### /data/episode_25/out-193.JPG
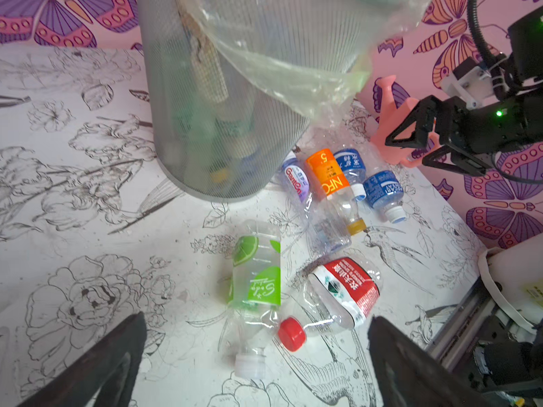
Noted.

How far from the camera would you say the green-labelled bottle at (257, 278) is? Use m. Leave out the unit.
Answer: 0.266
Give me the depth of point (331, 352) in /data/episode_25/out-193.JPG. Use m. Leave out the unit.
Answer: 0.315
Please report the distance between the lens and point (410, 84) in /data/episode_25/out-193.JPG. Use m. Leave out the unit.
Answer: 0.657
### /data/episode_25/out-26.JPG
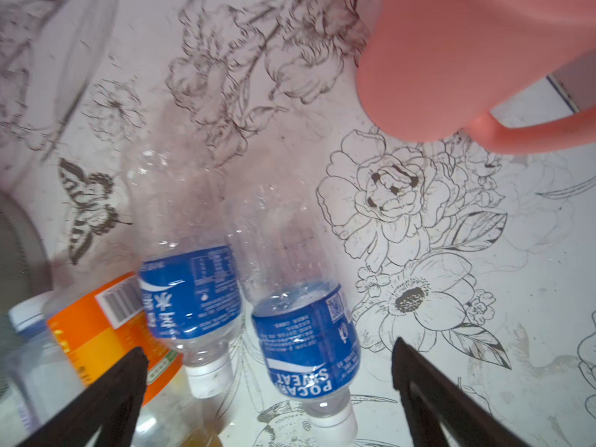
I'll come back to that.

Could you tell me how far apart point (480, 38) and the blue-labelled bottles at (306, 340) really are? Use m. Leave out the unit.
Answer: 0.151
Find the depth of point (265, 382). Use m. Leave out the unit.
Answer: 0.208
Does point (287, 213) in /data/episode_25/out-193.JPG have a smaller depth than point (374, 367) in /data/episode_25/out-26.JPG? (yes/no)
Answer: No.
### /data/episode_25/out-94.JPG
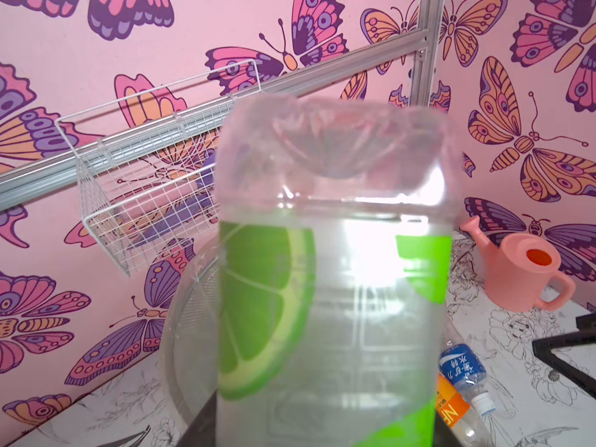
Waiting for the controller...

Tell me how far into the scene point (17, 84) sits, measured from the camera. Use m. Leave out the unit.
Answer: 0.355
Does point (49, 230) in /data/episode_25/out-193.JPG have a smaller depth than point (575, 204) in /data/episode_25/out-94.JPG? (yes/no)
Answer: Yes.
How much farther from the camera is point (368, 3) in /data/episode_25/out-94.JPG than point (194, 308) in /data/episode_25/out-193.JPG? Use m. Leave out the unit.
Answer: 0.260
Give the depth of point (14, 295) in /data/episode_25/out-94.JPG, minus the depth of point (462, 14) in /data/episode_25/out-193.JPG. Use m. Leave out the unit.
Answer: -0.084
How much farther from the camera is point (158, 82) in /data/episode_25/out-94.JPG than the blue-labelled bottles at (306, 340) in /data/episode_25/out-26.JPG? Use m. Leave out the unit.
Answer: 0.278
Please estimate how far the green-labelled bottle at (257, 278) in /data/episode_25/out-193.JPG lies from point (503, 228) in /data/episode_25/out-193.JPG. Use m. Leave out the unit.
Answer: 0.644
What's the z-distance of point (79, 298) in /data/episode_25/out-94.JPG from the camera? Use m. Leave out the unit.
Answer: 0.511
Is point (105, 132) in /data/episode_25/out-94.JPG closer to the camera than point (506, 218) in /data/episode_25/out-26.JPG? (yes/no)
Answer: No.
